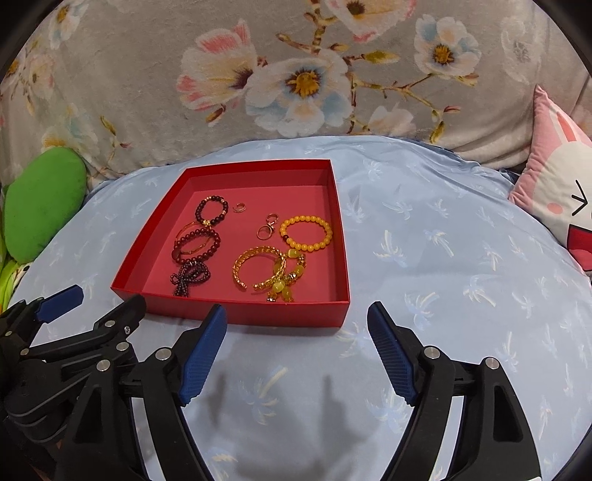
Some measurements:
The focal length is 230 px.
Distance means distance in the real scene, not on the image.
(1) If I drew a straight line from the point at [357, 183] to the point at [308, 211], how long would it be?
Solution: Approx. 10.3 centimetres.
(2) Need depth of the point at [357, 183] from the camera.
Solution: Approx. 35.2 centimetres.
(3) whats closer to the camera the point at [270, 345] or the point at [439, 396]
Solution: The point at [439, 396].
(4) Depth estimate for the point at [324, 410], please.
Solution: Approx. 14.9 centimetres.
(5) Tell me the distance between the point at [270, 345] and the point at [416, 109].
Solution: Approx. 53.5 centimetres.
